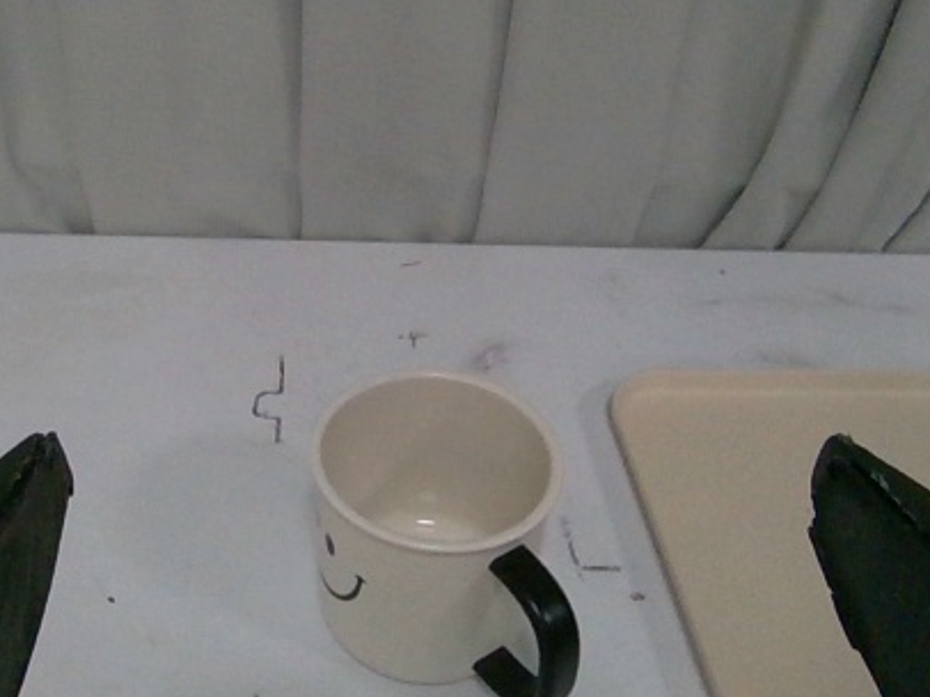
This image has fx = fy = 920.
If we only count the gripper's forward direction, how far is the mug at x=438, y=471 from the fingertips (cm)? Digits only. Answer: 22.2
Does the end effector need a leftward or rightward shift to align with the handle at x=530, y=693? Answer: right
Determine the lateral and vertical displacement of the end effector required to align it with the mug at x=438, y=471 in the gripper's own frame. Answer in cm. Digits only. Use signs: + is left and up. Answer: -3.5, -21.6
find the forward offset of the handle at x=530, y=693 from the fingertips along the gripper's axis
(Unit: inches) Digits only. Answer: 4.9
